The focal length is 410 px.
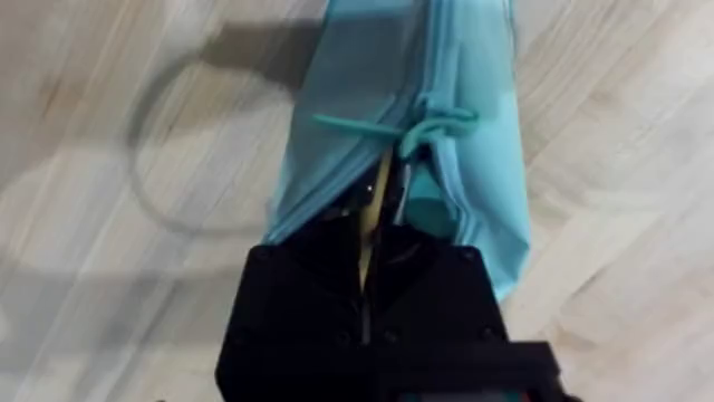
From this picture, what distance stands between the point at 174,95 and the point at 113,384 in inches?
8.93

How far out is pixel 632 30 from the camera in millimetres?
216

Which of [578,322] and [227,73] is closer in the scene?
[227,73]

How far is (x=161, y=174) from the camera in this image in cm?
24.4

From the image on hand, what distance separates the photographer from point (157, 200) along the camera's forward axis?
0.821 ft

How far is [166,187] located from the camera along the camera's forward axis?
0.25 m

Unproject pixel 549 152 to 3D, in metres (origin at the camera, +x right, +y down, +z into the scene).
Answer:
(0.110, -0.025, 0.241)

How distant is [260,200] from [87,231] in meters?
0.11

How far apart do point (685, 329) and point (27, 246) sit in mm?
448

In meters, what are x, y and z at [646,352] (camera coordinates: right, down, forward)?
(0.207, 0.114, 0.296)

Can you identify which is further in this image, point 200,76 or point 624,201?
point 624,201

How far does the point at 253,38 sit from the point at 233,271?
0.15 m

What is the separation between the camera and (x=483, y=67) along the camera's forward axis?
17.8 centimetres

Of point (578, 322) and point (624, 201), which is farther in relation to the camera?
point (578, 322)

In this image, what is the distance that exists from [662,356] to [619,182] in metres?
0.15

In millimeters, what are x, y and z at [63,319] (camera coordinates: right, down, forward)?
(-207, 87, 282)

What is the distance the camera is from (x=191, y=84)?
0.739ft

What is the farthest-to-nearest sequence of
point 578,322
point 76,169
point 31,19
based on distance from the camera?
point 578,322, point 76,169, point 31,19

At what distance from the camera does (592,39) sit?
21.7cm

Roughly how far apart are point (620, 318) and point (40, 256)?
392 millimetres

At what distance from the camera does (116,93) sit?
226 mm

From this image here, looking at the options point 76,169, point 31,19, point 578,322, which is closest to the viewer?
point 31,19

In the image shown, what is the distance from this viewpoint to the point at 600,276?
272 mm
